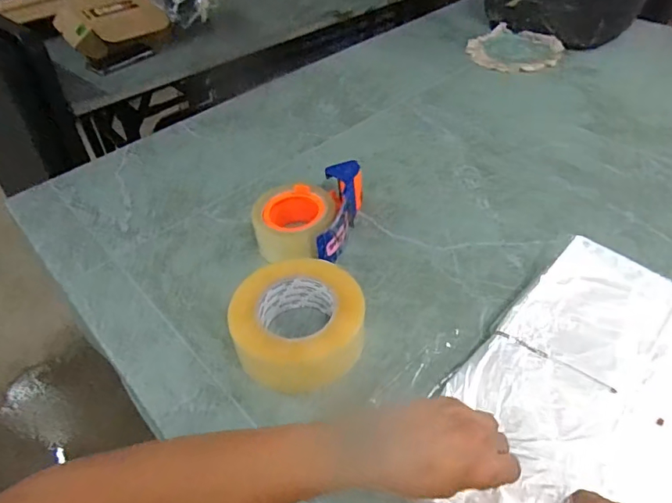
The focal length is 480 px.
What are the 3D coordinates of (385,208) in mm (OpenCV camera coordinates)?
(68, -59, 660)

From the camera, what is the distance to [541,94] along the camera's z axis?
34.53 inches

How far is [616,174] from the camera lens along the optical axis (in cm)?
68.9

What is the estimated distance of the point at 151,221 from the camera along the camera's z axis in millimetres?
673

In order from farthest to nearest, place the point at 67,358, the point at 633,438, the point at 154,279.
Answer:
the point at 67,358
the point at 154,279
the point at 633,438

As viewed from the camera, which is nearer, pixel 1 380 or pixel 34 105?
pixel 34 105

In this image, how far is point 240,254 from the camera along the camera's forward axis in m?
0.605

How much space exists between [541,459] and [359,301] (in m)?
0.205

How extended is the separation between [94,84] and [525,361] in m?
1.391

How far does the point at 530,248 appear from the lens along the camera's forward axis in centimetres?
59.0

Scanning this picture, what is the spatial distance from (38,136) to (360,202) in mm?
1065

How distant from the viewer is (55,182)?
0.767m

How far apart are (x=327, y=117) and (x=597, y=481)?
67.2 centimetres

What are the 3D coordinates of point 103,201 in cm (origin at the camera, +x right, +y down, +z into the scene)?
(-34.8, -7.6, 72.2)

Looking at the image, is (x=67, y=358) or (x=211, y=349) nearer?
(x=211, y=349)

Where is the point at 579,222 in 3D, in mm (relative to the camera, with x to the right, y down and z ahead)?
(313, -38, 619)

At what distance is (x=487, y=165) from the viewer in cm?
71.9

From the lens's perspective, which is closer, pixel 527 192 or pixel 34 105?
pixel 527 192

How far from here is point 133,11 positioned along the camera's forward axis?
1.550 meters

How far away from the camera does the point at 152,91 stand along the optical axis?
152.5 cm

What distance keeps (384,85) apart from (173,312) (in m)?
0.621

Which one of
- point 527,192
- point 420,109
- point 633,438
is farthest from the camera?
point 420,109

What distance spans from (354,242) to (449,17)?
0.835 meters
